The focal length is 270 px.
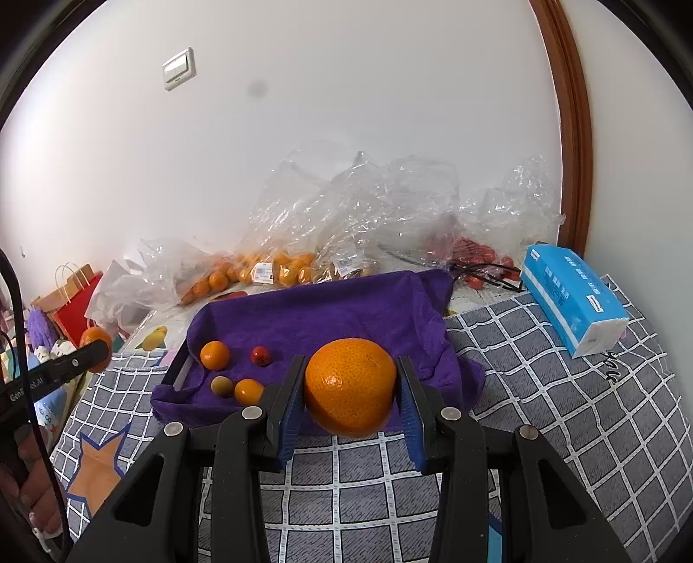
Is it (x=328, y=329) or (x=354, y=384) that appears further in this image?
(x=328, y=329)

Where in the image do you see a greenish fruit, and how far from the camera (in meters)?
(221, 384), 0.263 meters

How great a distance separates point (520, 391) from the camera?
0.21 metres

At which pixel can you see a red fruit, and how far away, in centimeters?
[261, 355], 29.6 centimeters

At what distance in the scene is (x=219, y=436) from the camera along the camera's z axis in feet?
0.20

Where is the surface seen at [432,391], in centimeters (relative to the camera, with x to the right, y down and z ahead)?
(2.9, 3.5, 8.8)

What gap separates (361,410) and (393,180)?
25.5 cm

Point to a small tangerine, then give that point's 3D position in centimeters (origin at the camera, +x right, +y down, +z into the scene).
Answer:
(215, 355), at (-17.1, 7.5, 29.7)

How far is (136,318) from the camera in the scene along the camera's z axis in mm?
538

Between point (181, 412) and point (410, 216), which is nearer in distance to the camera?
point (181, 412)

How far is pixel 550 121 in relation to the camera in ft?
1.12

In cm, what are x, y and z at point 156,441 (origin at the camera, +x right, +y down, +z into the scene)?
(-5.8, 4.3, 5.4)

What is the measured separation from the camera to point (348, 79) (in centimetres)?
36.2

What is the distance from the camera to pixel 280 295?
15.19 inches

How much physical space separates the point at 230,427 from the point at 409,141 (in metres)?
0.50

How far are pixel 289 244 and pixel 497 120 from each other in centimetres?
46.8

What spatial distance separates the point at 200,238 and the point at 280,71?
409mm

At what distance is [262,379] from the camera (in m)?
0.29

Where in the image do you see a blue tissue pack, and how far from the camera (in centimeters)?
(572, 299), 21.5 centimeters

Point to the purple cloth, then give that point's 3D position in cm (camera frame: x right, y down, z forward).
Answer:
(329, 316), at (-3.0, 2.9, 36.5)

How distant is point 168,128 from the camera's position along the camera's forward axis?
0.40 metres

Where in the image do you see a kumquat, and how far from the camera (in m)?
(248, 389), 0.241 m

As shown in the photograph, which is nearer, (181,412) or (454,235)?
(181,412)
